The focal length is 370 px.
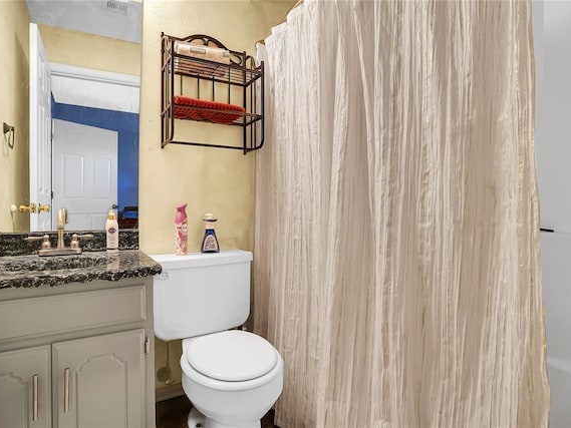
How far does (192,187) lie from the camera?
196cm

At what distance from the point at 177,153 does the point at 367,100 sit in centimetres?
109

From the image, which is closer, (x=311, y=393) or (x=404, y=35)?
(x=404, y=35)

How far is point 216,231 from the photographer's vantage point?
203cm

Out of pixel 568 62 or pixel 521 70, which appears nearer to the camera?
pixel 521 70

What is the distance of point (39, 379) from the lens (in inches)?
46.1

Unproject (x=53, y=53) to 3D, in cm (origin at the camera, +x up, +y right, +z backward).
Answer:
(72, -104, -169)

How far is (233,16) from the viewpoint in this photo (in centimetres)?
206

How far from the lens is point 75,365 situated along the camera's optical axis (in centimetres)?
122

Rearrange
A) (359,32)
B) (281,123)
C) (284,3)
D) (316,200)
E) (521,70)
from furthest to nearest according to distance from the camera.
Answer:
(284,3) → (281,123) → (316,200) → (359,32) → (521,70)

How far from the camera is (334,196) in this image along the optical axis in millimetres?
1335

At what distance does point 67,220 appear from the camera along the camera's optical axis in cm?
170

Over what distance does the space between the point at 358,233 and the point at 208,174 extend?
1.01m

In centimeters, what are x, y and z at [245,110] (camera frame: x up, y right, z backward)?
(54, -21, -193)

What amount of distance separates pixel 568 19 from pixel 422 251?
0.77 metres

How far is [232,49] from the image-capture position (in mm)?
2061

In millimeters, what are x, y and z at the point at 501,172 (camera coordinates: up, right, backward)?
(104, 547, -924)

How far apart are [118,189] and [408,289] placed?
1407 mm

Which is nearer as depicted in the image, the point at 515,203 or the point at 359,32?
the point at 515,203

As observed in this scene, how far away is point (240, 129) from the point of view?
2.08 m

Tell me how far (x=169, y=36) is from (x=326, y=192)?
1.19m

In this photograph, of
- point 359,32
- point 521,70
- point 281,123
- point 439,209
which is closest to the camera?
point 521,70

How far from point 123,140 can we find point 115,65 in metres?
0.36
